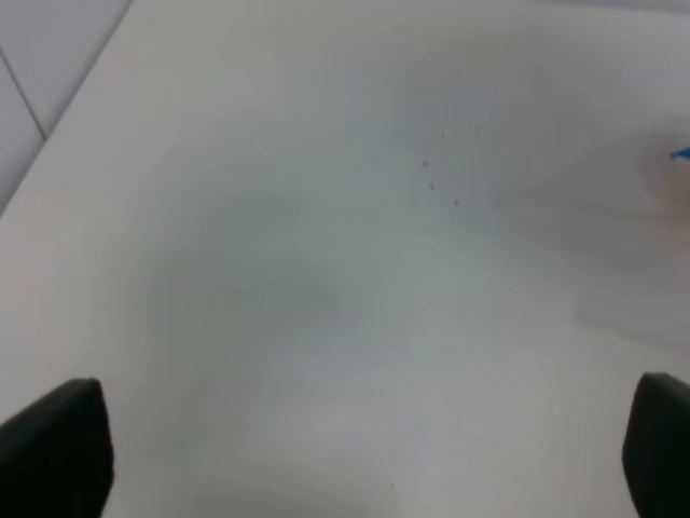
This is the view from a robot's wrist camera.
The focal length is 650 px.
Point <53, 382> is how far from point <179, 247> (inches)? My estimate is 5.0 in.
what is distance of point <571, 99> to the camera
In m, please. About 0.592 m from the camera.
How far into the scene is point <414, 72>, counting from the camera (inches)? Depth: 24.7 in.
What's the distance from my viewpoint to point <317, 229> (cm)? Its depth is about 50.2 cm.
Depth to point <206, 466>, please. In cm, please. I'd estimate 39.5 cm.
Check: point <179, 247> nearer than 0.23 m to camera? No.
